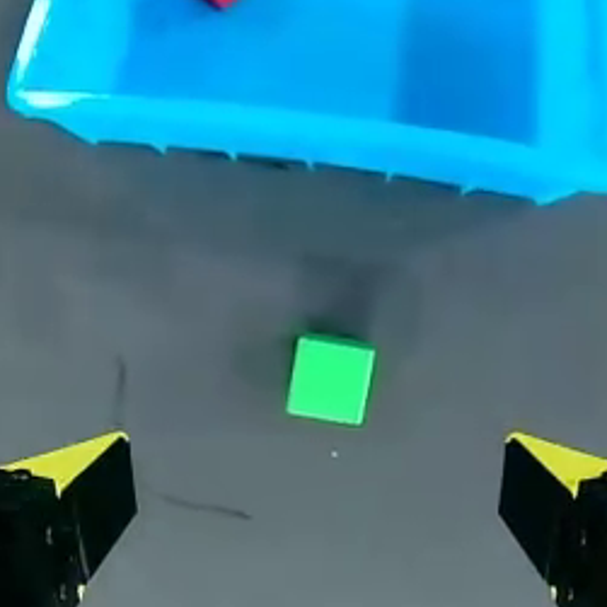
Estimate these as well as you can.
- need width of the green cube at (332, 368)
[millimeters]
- 29 millimeters
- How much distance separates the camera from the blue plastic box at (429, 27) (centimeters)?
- 22.4 centimeters
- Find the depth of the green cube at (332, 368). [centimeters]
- 19.0 centimeters
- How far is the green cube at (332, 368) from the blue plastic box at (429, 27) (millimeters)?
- 163 millimeters
